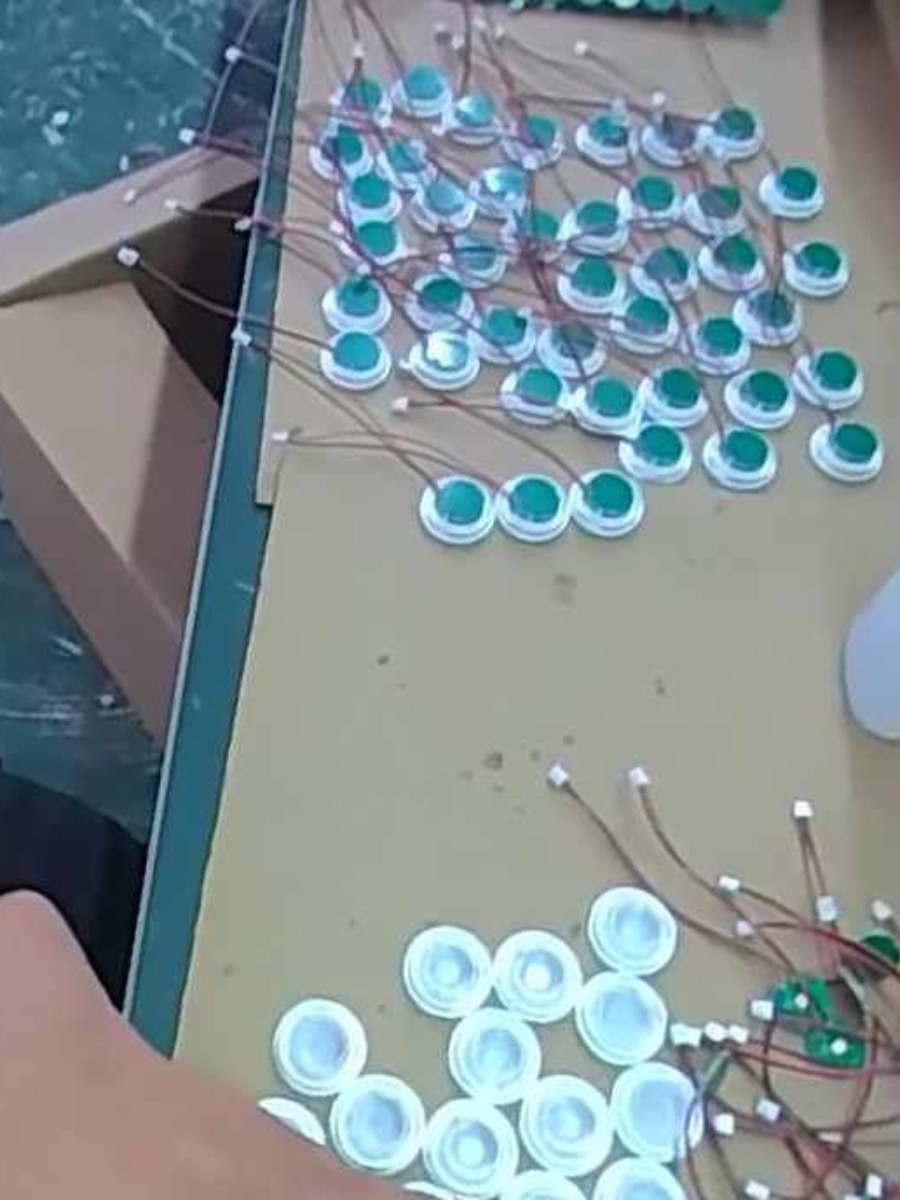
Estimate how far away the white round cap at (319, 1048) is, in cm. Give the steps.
Opposite edges: (319, 998), (319, 1097)
True span ~ 2.5 cm
Span in pixels = 1097 - 998 = 99 px
Focal length ~ 1320 px
Distance from the camera = focal length * true span / span in pixels = 1320 * 2.5 / 99 = 33.3 cm
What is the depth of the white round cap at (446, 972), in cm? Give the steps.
Opposite edges: (446, 925), (446, 1019)
True span ~ 2.4 cm
Span in pixels = 1019 - 925 = 94 px
Distance from the camera = focal length * true span / span in pixels = 1320 * 2.4 / 94 = 33.7 cm
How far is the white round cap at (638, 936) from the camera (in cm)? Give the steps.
Opposite edges: (585, 931), (678, 931)
True span ~ 2.5 cm
Span in pixels = 678 - 585 = 93 px
Distance from the camera = focal length * true span / span in pixels = 1320 * 2.5 / 93 = 35.5 cm
